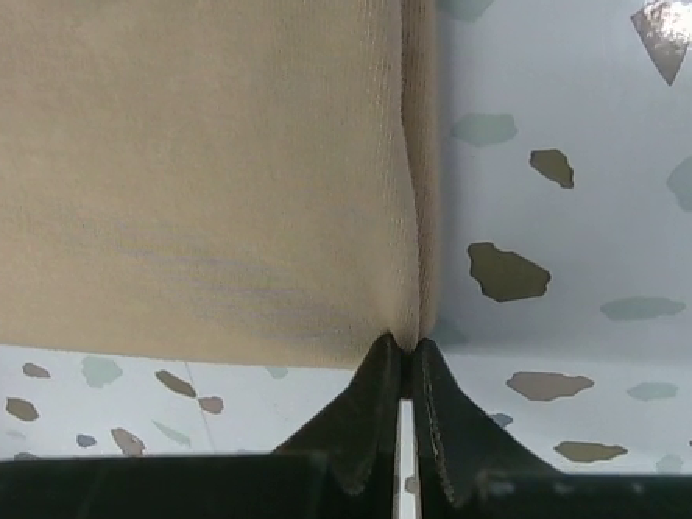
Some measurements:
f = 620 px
Compare the surface at (53, 226) with the surface at (621, 145): which one is closer to the camera? The surface at (621, 145)
How far back from the lens is the surface at (617, 298)? Roughly is fine. ~13 cm
farther from camera: the surface at (170, 50) than the surface at (21, 187)? (yes/no) No
How far does the camera sit from the surface at (100, 148)? Roughly is fine. ~13 cm
How far back from the lens is the surface at (44, 58)? Roughly is fine. ~12 cm
